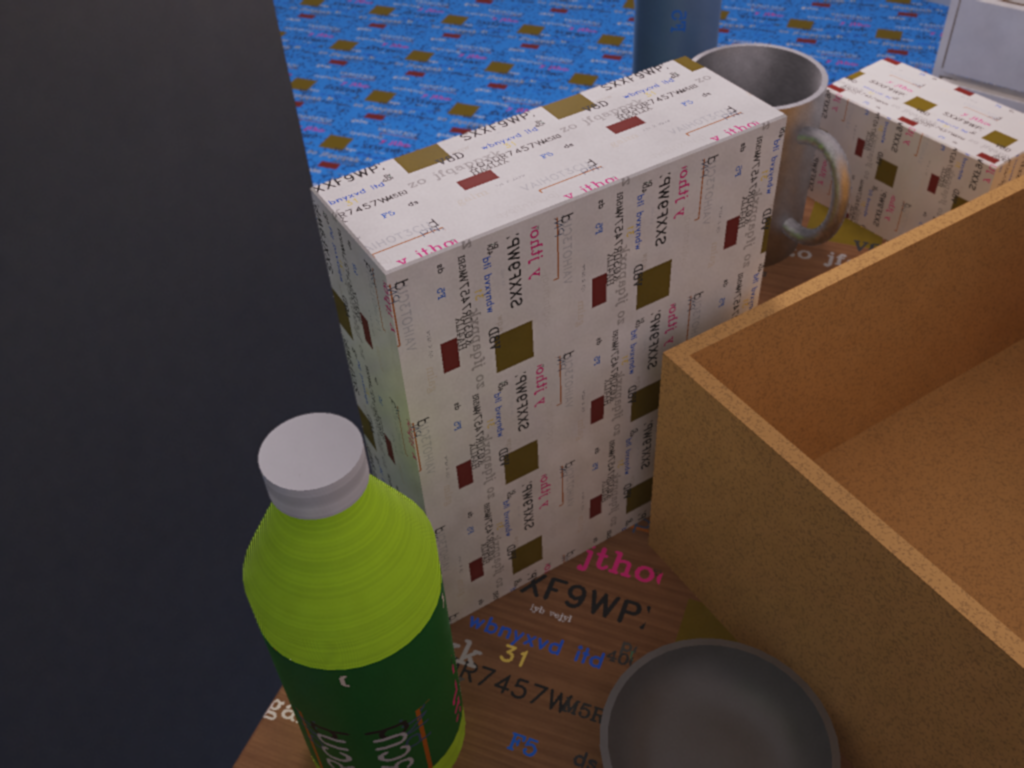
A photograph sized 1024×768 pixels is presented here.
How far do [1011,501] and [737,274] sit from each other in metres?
0.188

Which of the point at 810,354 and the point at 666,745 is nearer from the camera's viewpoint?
the point at 666,745

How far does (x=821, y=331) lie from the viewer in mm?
424

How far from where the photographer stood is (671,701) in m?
0.402

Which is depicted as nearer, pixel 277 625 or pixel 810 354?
pixel 277 625

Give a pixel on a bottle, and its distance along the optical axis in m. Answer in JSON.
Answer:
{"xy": [353, 604], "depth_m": 0.300}

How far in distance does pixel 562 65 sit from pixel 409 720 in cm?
239.4

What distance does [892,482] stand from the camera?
1.576ft

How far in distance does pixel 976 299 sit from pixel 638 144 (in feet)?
0.764

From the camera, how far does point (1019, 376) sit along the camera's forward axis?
52.7 centimetres

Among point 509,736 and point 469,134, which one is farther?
point 509,736

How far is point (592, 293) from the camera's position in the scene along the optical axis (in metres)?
0.359

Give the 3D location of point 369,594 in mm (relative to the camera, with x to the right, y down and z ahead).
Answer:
(-43, 63, 301)

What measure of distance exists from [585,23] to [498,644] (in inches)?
99.99

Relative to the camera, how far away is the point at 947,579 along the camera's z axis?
0.303m

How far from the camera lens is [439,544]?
15.70 inches

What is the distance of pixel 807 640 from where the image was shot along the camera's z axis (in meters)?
0.376

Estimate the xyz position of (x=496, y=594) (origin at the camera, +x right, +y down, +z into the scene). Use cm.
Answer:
(-0.7, 9.3, 44.4)
